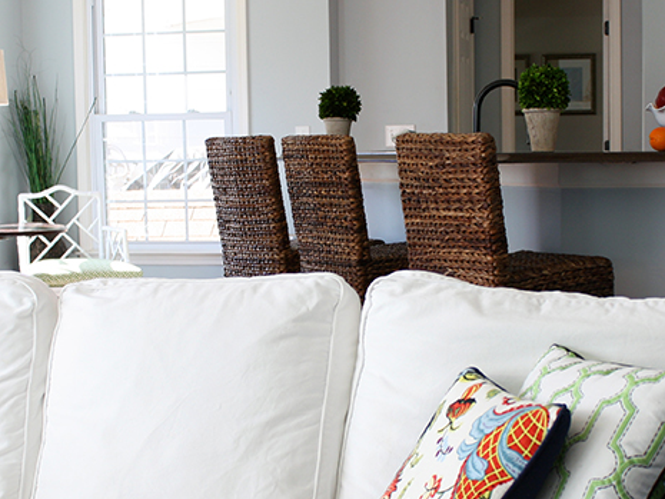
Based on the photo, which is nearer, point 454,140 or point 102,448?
point 102,448

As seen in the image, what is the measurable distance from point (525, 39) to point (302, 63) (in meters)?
3.29

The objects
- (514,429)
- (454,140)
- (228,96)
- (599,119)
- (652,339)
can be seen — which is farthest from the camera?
(599,119)

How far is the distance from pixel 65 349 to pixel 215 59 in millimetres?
4738

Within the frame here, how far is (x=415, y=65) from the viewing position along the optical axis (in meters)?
6.40

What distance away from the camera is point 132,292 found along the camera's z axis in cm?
196

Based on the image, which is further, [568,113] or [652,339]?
[568,113]

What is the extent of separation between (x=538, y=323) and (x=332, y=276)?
42cm

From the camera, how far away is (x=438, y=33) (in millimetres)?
6370

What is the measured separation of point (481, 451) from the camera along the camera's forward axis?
145 centimetres

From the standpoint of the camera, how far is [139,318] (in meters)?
1.90

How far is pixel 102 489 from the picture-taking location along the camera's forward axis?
5.89 feet

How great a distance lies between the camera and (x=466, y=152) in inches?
125

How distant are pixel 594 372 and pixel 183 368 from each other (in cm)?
73

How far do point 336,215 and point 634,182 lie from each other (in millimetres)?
1063

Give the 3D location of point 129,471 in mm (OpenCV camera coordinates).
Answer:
(-363, 397, 1793)

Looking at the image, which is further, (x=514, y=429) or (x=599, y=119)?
(x=599, y=119)

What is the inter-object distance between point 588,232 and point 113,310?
236cm

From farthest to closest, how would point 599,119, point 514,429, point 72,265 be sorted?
point 599,119 → point 72,265 → point 514,429

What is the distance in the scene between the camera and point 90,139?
21.5 feet

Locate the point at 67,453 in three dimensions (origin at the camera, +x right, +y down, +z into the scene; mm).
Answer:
(-488, 377, 1841)

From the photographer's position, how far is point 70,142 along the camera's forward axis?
258 inches

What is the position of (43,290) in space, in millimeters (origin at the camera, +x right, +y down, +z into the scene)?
(-578, 83, 1994)
